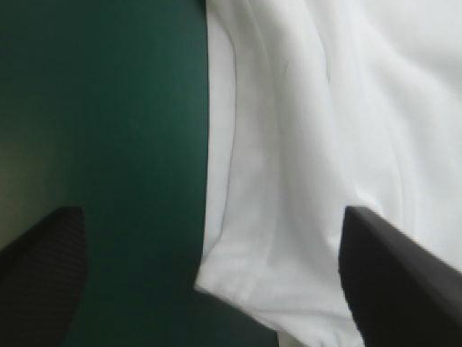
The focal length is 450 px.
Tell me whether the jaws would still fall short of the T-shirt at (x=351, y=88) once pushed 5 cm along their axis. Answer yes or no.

Yes

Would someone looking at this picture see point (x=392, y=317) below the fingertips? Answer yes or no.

Yes.

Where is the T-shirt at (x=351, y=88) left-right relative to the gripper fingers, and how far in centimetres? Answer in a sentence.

My estimate is 6.2 cm right.

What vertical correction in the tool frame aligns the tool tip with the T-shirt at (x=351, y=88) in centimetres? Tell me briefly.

Target offset 1.4 cm up.

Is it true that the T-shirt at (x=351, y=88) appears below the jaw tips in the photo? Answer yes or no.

No.

